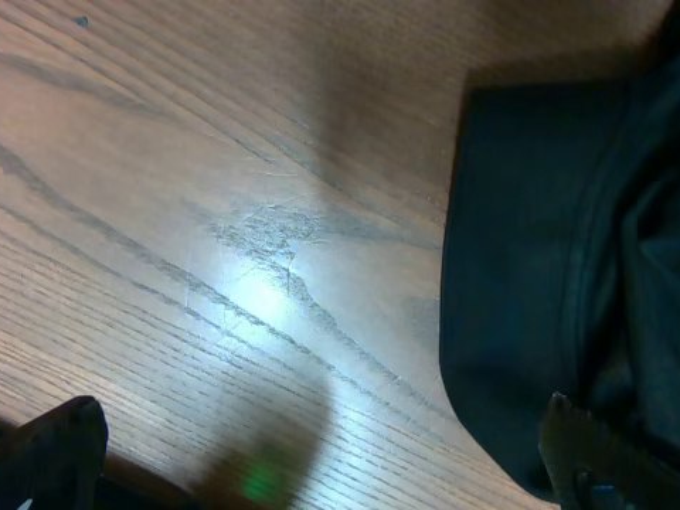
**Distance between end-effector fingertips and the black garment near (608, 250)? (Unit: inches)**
roughly 7.3 in

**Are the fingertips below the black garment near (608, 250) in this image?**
yes

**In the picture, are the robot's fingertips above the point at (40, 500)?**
yes

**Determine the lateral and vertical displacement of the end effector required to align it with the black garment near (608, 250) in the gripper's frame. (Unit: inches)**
5.3 in right, 0.8 in down

